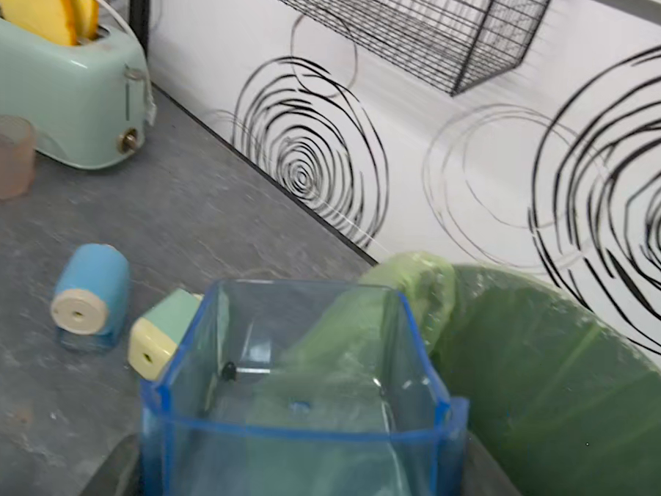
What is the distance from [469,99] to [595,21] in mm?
146

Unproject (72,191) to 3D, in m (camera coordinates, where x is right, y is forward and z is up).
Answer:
(-0.349, 0.635, 0.072)

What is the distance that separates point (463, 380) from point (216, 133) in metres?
0.637

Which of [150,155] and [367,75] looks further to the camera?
[150,155]

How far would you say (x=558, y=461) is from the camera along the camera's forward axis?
36.6 centimetres

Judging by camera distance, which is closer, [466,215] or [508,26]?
[508,26]

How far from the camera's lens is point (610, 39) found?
465 millimetres

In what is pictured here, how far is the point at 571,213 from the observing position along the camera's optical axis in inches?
21.85

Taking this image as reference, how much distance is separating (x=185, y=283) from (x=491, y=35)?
0.425 metres

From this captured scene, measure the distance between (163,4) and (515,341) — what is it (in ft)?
2.624

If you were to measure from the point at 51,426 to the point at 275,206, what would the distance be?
0.395 metres

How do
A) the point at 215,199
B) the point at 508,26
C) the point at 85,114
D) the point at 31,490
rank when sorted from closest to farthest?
the point at 31,490, the point at 508,26, the point at 85,114, the point at 215,199

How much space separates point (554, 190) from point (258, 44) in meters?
0.465

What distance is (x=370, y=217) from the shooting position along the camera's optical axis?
72.7 centimetres

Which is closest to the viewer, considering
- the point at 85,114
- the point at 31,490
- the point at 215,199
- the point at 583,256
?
the point at 31,490

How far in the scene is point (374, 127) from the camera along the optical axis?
667 millimetres

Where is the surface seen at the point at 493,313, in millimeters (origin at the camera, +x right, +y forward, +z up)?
(109, 351, -39)

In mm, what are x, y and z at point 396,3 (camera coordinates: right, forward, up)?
(75, 545, 265)

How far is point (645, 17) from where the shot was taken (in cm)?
44.2

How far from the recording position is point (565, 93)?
1.672ft

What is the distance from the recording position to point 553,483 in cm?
37.0

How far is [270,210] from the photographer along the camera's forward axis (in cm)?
72.6

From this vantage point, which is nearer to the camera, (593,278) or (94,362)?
(94,362)
